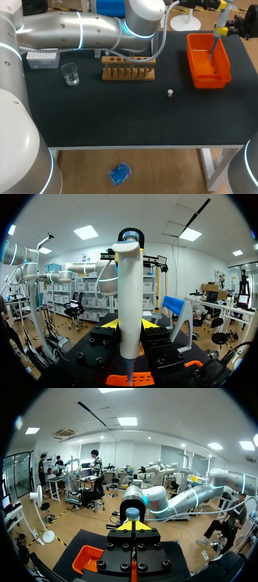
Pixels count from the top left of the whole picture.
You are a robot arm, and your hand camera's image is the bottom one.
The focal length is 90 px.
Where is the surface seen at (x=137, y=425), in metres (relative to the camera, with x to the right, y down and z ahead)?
(0.170, -2.293, 2.487)

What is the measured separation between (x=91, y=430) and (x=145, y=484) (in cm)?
335.8

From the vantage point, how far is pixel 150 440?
3953 millimetres

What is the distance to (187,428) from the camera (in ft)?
5.855

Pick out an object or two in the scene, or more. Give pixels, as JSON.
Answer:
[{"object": "plunger button", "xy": [132, 513]}]

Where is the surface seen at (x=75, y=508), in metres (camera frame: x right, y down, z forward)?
(-1.613, 0.533, 1.956)

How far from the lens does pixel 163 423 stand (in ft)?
6.430

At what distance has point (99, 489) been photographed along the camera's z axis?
2.144m

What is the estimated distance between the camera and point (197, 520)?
70.47 inches

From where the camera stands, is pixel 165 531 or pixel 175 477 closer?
pixel 165 531

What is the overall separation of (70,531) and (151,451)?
4.992 meters

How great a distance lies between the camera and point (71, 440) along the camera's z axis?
3.157m

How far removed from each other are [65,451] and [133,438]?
13.684 feet

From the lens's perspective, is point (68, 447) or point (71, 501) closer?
point (71, 501)

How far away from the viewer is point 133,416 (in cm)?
180.9

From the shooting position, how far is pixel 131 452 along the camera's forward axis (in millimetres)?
4523

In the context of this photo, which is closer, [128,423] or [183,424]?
[183,424]

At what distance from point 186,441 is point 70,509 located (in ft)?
16.087
